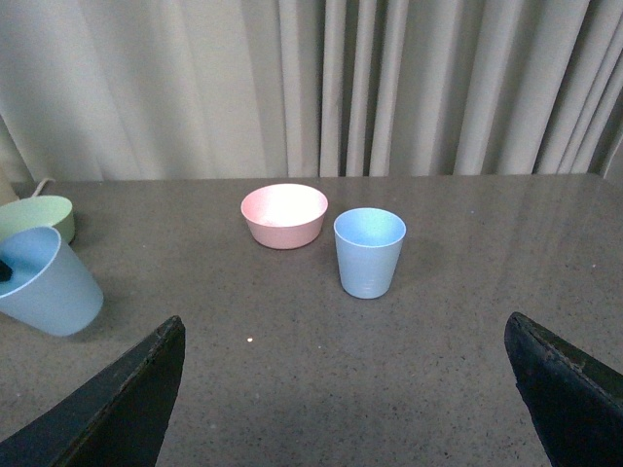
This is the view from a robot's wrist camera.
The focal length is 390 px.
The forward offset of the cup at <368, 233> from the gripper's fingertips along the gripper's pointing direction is 0.32 m.
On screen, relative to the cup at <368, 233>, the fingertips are lower.
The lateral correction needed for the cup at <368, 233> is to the right.
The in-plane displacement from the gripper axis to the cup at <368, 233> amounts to 0.06 m right and 0.15 m down.
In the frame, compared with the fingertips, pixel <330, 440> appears lower.
